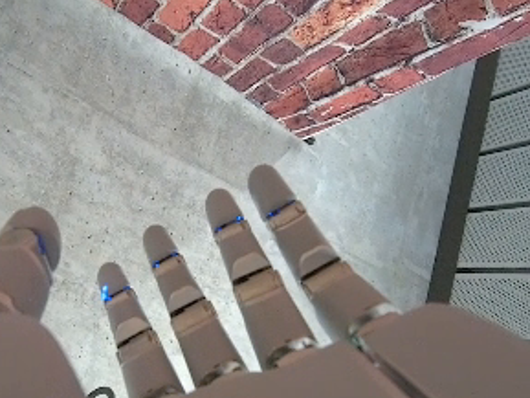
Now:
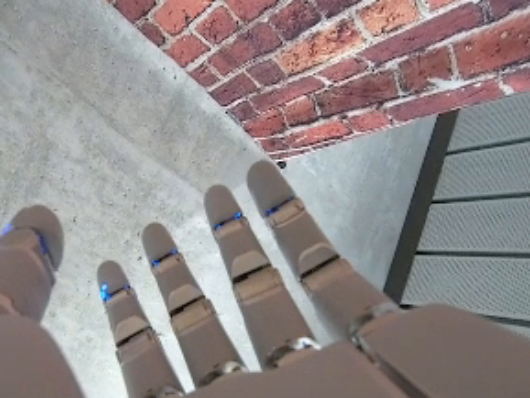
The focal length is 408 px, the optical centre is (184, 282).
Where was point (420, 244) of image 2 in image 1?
[472, 201]
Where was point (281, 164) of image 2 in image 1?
[309, 140]
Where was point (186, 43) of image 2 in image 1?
[194, 37]
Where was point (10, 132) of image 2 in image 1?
[34, 155]
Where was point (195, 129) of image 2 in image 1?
[215, 120]
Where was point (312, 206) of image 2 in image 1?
[347, 179]
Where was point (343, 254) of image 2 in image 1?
[387, 223]
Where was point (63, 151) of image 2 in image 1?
[88, 164]
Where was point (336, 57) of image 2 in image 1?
[354, 20]
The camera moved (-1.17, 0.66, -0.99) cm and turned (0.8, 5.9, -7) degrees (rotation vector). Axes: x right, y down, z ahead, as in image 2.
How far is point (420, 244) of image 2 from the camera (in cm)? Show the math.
In image 1: (472, 201)
Lens distortion: small, but non-square pixels can throw off triangulation
Depth by eye ≈ 146.5 cm
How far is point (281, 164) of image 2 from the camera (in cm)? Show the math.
In image 1: (309, 140)
Lens distortion: small, but non-square pixels can throw off triangulation
Depth by eye ≈ 117.3 cm
